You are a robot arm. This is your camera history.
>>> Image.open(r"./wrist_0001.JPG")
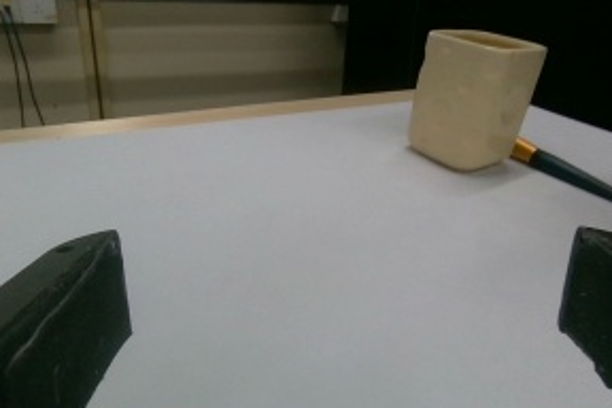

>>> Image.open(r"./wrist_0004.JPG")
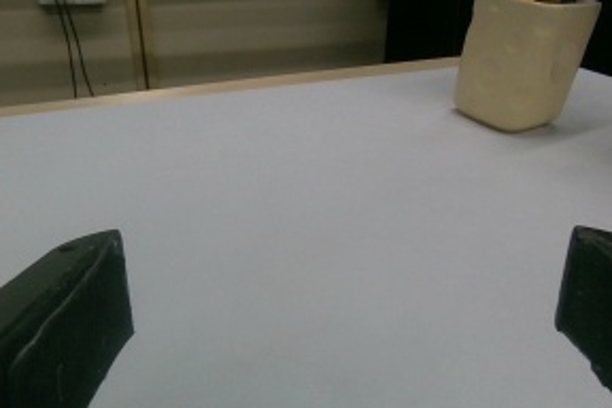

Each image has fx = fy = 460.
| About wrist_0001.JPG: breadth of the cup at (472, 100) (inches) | 3.8 |
